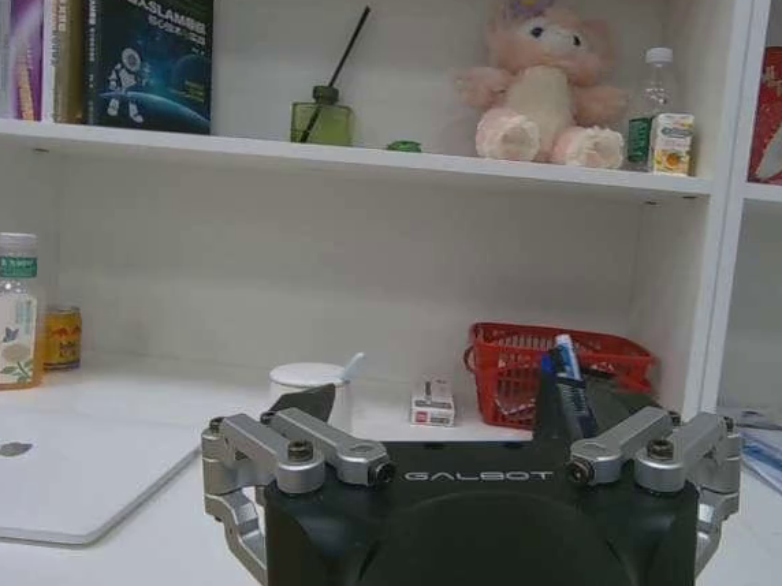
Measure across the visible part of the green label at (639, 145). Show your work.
Actual span ≈ 6.0 cm
Edges: (639, 118), (639, 163)
Span in pixels = 163 - 118 = 45 px
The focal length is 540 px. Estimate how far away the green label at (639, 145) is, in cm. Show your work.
Distance from the camera = focal length × actual span / span in pixels = 540 × 6.0 / 45 = 72.0 cm
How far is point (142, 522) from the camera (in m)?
0.428
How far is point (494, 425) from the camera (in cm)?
72.0
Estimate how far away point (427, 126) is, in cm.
84.8
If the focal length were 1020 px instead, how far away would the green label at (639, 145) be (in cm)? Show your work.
Distance from the camera = focal length × actual span / span in pixels = 1020 × 6.0 / 45 = 136.0 cm
